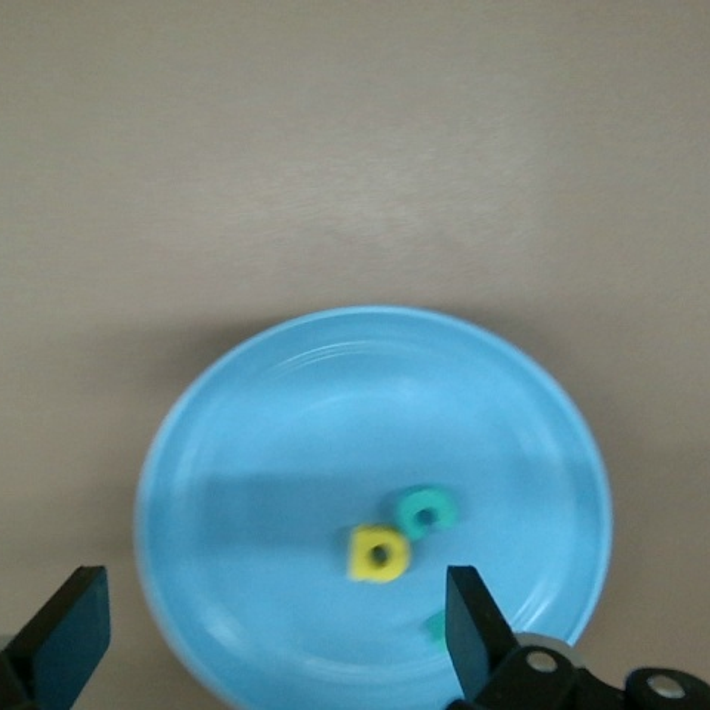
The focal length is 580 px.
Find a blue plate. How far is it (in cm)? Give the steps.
Location: (345, 407)
Endpoints: (136, 508), (610, 508)
Size in the image = 610 - 136 = 474 px
True size ≈ 19.7 cm
Distance from the camera = focal length × true size / size in the image = 580 × 19.7 / 474 = 24.1 cm
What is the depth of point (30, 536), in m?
0.270
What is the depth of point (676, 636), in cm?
26.8
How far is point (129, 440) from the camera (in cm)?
26.1
